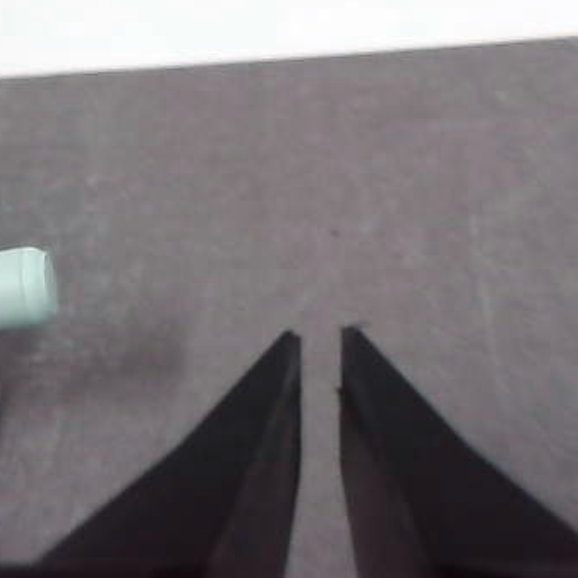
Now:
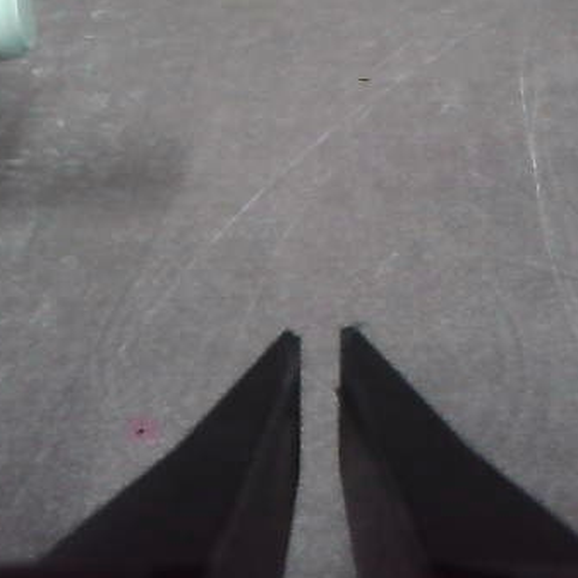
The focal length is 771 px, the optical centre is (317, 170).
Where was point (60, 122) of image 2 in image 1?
[71, 309]
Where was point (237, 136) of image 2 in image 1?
[227, 309]
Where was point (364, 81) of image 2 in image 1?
[335, 235]
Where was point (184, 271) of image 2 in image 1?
hidden
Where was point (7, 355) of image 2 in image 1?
hidden
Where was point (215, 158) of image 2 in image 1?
[209, 336]
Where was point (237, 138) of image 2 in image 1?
[227, 311]
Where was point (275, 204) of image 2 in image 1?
hidden
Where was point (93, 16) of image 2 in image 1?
[88, 183]
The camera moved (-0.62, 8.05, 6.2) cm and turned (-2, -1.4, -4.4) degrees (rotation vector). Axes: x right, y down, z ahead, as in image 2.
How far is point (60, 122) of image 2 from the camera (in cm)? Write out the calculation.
Match in image 1: (71, 309)
Lens distortion: small
Without the rotation = (71, 309) rotated by (2, 1.4, 4.4) degrees = (84, 262)
Parallax in y = 262 - 122 = 140 px
Pixels from centre = 262 - 170 = 92 px
Depth = (focal length * move down - pixels from centre * move ahead) / parallax = (771 * 8.05 - 92 * 6.2) / 140 = (6206.55 - 570.4) / 140 = 5636.15 / 140 = 40.3 cm
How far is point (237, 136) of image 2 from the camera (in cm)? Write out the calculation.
Match in image 1: (227, 309)
Lens distortion: small
Without the rotation = (227, 309) rotated by (2, 1.4, 4.4) degrees = (237, 275)
Parallax in y = 275 - 136 = 139 px
Pixels from centre = 275 - 170 = 105 px
Depth = (focal length * move down - pixels from centre * move ahead) / parallax = (771 * 8.05 - 105 * 6.2) / 139 = (6206.55 - 651) / 139 = 5555.55 / 139 = 40.0 cm
